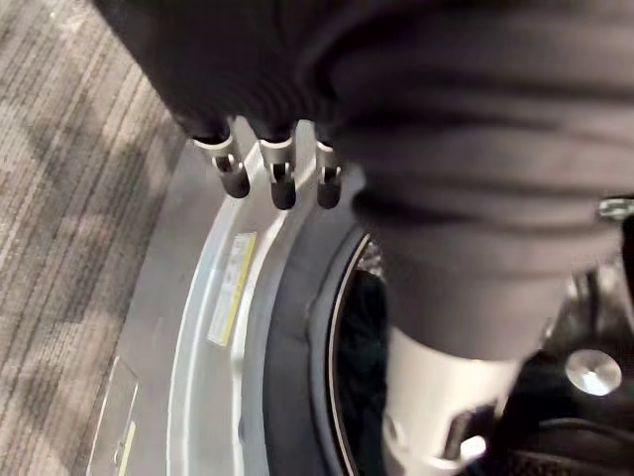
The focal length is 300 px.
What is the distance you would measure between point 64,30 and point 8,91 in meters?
0.092

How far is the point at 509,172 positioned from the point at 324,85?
39mm

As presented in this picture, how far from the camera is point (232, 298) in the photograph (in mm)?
215

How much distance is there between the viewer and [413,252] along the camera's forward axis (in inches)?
2.40

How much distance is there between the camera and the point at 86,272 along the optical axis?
1.134 ft

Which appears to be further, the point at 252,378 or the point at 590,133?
the point at 252,378

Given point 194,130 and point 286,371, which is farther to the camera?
point 286,371

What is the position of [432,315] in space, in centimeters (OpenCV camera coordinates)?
(2.2, 1.4, 6.3)

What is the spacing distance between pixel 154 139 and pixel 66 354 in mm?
275

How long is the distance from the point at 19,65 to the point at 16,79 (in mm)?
15

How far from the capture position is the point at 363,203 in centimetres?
6.9

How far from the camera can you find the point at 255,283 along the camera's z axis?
0.672 ft

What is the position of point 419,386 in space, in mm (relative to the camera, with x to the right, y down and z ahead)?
(23, 34, 74)

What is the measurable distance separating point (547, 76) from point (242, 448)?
211mm

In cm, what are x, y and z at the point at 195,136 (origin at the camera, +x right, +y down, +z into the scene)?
(-4.8, -4.1, 11.1)

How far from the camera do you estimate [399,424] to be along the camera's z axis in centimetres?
8.8

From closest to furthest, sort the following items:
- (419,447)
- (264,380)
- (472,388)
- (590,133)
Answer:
(590,133), (472,388), (419,447), (264,380)

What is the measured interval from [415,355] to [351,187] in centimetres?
12.0

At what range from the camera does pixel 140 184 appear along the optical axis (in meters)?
0.379

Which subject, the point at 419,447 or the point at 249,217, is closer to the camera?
the point at 419,447

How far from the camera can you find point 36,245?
31.5 cm

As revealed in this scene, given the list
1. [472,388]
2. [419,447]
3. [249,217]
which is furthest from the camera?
[249,217]

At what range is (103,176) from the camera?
354 mm
